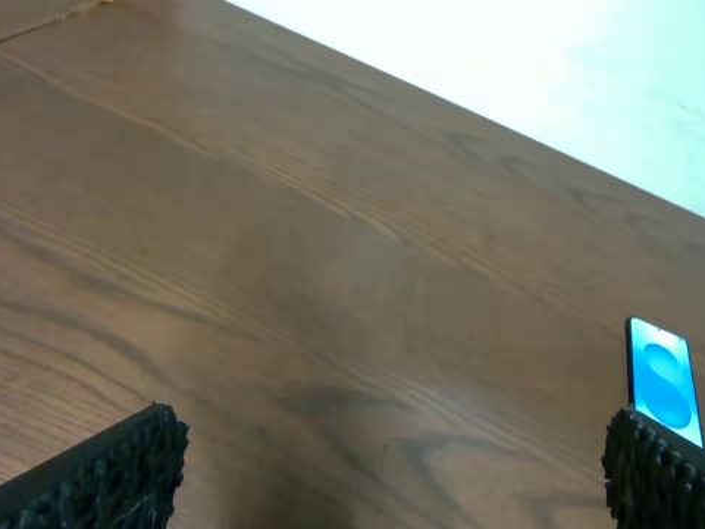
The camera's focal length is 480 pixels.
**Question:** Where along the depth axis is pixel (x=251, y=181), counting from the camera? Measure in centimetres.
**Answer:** That's 53.0cm.

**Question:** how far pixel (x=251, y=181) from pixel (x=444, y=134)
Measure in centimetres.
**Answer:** Approximately 30.5cm.

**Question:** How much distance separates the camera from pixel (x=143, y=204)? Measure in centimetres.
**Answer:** Somewhere near 47.4cm.

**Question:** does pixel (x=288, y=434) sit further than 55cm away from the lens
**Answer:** no

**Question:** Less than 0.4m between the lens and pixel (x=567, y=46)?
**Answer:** no

